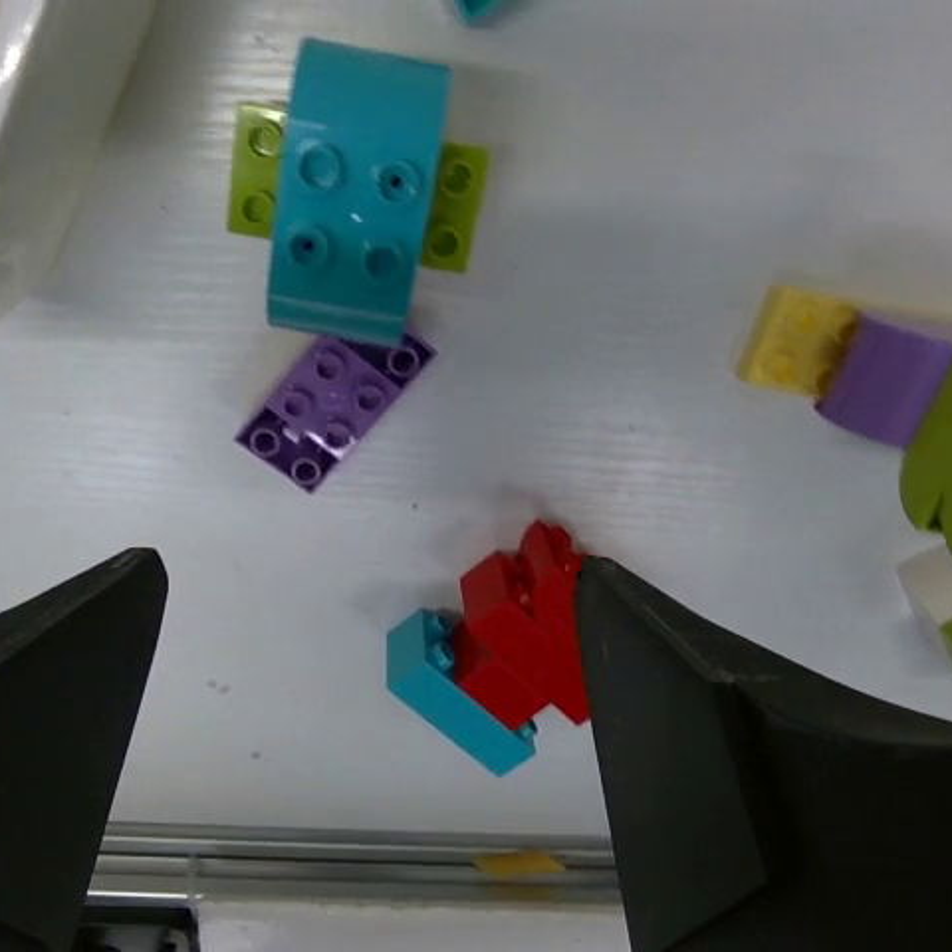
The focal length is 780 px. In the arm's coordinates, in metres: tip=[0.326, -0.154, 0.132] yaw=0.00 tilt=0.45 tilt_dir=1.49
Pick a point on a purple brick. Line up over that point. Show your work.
Purple brick: pixel (895, 367)
Spot straight below the gripper: (361, 401)
Gap right in the image: about 0.150 m
Gap up in the image: about 0.017 m
Image right, in the arm's axes = (cos(yaw), sin(yaw)) = (cos(0.00), sin(0.00)) = (1.000, 0.000)
Image up, in the arm's axes = (-sin(yaw), cos(yaw)) = (0.000, 1.000)
Move = gap right * image right + gap up * image up = 0.150 * (1.000, 0.000) + 0.017 * (0.000, 1.000) = (0.150, 0.017) m
Goal = tip + move = (0.326, -0.154) + (0.150, 0.017) = (0.476, -0.137) m
Length of the move = sqrt(0.150^2 + 0.017^2) = 0.151 m
Lined up before the move (within 0.02 m)? 0.151 >= 0.02, so no
